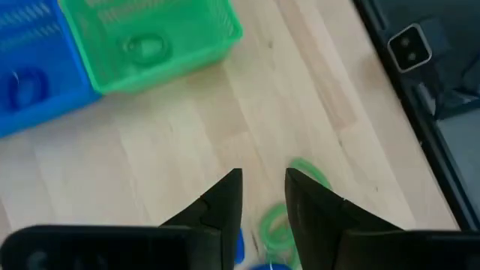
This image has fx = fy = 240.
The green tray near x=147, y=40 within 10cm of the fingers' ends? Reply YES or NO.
NO
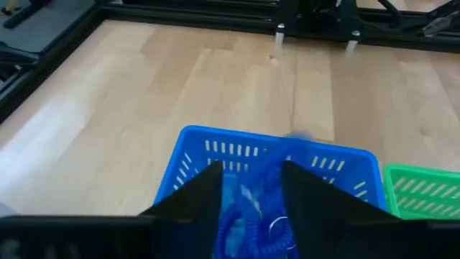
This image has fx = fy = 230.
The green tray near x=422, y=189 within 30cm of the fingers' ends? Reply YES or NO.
YES
